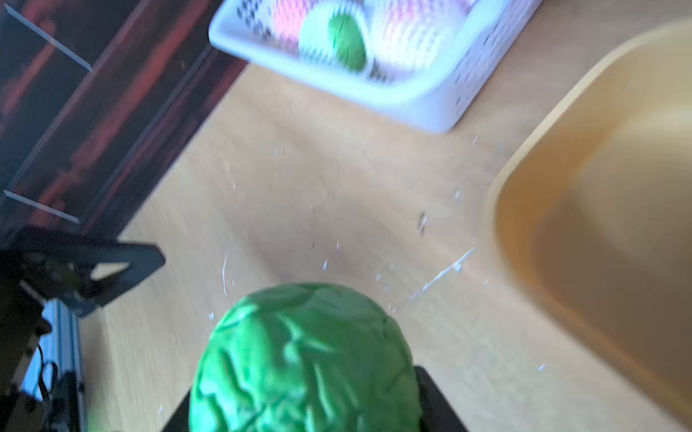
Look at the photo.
Report the depth value at the surface at (306, 180).
A) 36.9 cm
B) 58.2 cm
-> A) 36.9 cm
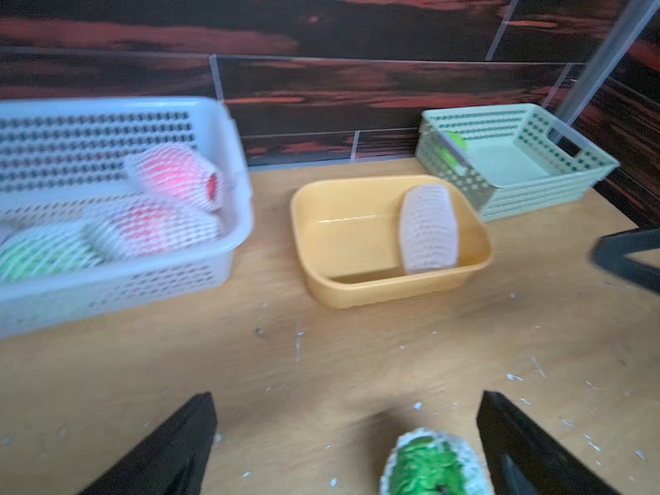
Report the depth value at the surface at (126, 309).
A) 30.3 cm
B) 53.9 cm
-> A) 30.3 cm
